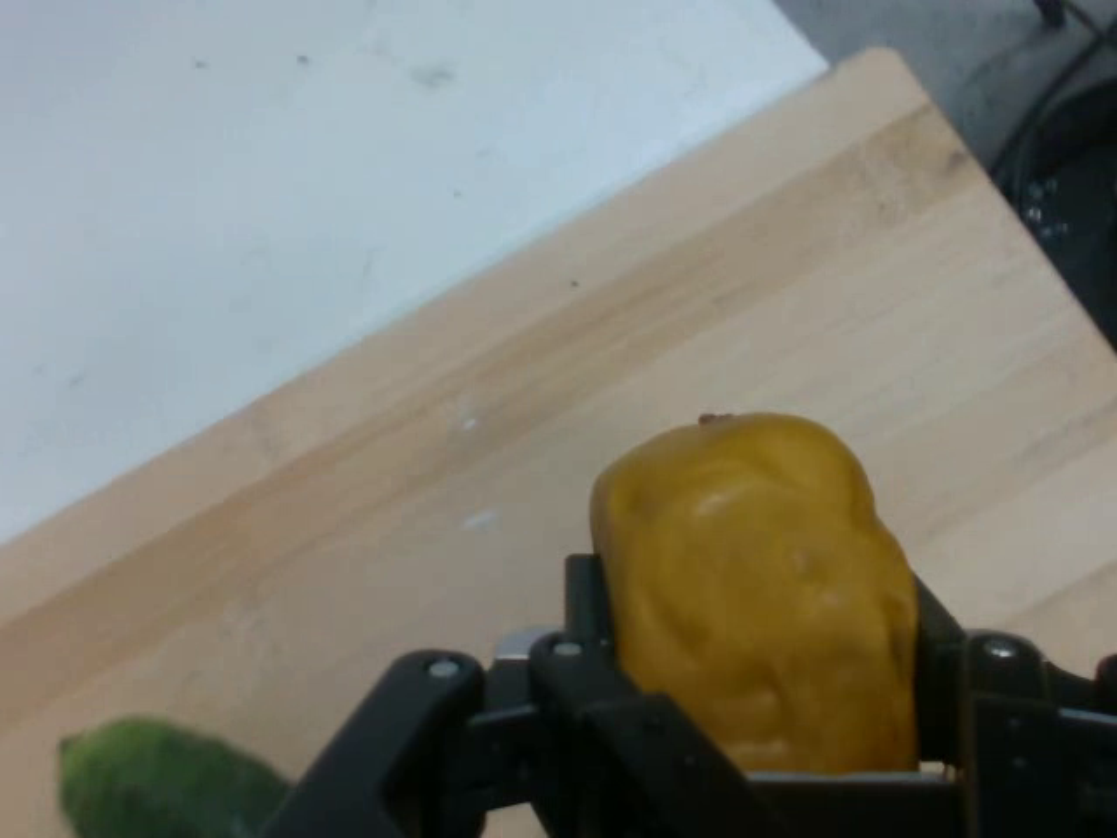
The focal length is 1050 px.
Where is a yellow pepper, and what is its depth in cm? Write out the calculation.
Position in the image: (761, 585)
Edge pixels: (612, 603), (913, 587)
Size in pixels = sqrt((913 - 612)^2 + (603 - 587)^2) = 301 px
True size ≈ 4.4 cm
Distance = focal length * true size / size in pixels = 1050 * 4.4 / 301 = 15.3 cm
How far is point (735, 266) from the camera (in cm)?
28.4
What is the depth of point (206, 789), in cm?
24.0
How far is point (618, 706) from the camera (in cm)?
11.4
